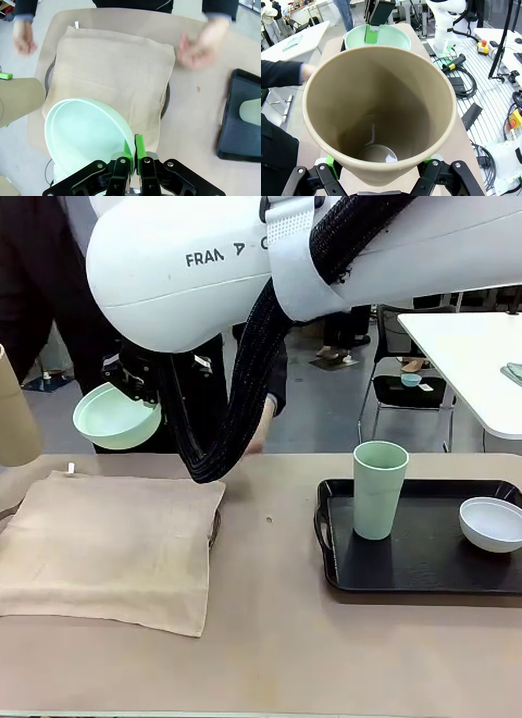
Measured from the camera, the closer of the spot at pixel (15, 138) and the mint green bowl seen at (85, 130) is the mint green bowl seen at (85, 130).
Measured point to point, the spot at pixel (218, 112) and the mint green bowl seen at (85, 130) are 0.40 m apart.
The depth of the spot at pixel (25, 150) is 1.44 m.
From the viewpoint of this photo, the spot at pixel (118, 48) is 0.44 m away.
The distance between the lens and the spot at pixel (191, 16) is 1.25 m.
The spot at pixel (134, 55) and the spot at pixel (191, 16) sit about 1.25 m from each other.
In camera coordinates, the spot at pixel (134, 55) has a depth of 0.43 m.
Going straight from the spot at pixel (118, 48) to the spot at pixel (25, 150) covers 1.80 m.
